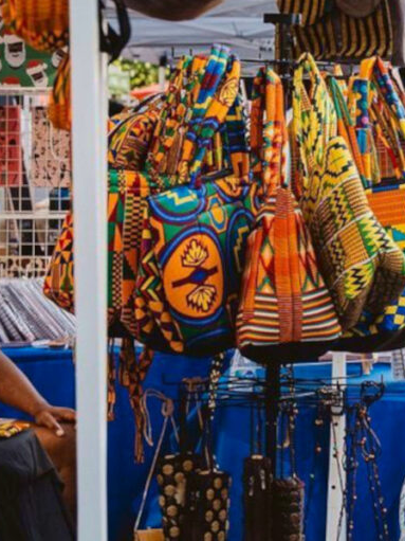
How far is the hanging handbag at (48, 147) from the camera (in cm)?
625.0
